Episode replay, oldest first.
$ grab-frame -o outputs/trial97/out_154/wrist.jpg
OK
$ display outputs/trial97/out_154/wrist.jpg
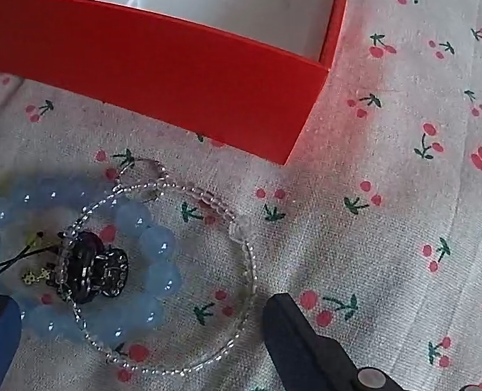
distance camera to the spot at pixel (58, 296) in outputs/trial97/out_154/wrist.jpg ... 11.6 cm
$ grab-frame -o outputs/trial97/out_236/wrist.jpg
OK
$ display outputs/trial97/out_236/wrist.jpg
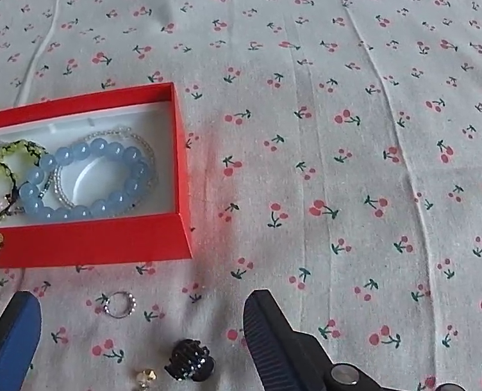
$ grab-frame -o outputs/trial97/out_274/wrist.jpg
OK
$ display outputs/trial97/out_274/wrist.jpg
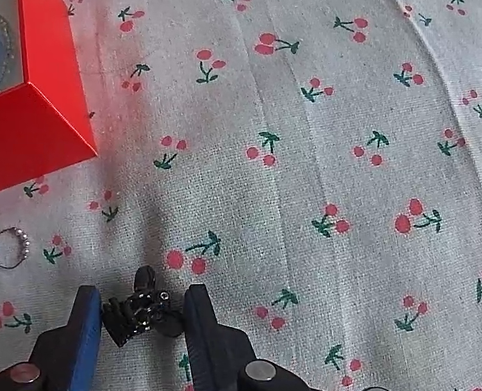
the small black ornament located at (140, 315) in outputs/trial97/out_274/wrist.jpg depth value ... 11.7 cm
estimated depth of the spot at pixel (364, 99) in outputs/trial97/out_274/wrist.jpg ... 14.2 cm
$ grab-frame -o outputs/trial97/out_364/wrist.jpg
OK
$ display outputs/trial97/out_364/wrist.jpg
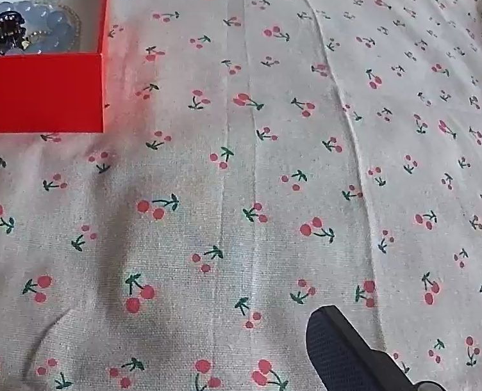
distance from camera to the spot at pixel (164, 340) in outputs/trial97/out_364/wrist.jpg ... 14.9 cm
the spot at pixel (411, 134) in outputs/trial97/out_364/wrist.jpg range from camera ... 25.1 cm
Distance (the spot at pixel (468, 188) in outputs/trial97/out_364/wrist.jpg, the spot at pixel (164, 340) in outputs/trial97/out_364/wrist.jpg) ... 22.3 cm
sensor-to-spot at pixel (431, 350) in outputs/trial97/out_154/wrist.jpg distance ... 11.7 cm
